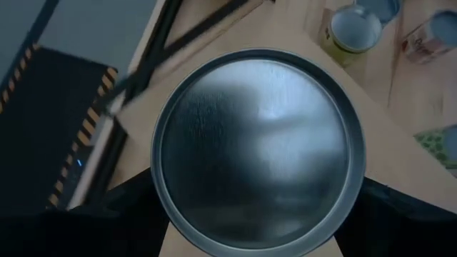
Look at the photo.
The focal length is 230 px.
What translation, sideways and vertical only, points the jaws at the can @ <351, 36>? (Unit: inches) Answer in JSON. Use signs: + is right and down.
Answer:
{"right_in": 5.7, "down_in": -2.7}
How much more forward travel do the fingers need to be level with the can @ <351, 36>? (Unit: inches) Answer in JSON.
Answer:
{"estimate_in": 8.7}
